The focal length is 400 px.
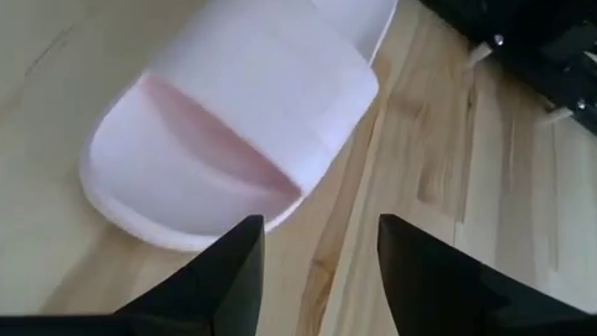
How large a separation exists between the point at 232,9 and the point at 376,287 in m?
0.167

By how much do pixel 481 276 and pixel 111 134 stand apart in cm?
15.9

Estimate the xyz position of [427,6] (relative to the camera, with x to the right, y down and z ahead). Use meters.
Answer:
(0.112, -0.141, 0.348)

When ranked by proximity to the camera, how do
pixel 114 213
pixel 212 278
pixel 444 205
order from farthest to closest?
pixel 444 205, pixel 114 213, pixel 212 278

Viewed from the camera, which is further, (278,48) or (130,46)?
(130,46)

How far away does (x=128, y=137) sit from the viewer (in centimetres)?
18.1

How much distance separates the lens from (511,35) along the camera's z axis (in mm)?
352

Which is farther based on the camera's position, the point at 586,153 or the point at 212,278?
the point at 586,153

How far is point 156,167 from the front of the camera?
0.186 meters

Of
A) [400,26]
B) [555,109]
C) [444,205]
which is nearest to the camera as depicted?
[444,205]

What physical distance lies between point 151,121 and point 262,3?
76 mm

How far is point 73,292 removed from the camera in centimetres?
16.4

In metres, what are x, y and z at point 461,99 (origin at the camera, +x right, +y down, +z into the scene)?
(0.133, -0.056, 0.328)

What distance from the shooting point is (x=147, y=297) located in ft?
0.206

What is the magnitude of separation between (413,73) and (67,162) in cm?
24.6

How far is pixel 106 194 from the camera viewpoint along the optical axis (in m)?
0.161

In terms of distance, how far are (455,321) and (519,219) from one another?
283 millimetres

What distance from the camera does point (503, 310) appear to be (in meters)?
0.060

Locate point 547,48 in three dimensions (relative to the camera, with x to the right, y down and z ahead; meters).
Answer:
(0.219, -0.105, 0.354)

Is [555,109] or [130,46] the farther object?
[555,109]

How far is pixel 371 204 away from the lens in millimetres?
250

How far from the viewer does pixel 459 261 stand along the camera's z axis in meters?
0.077
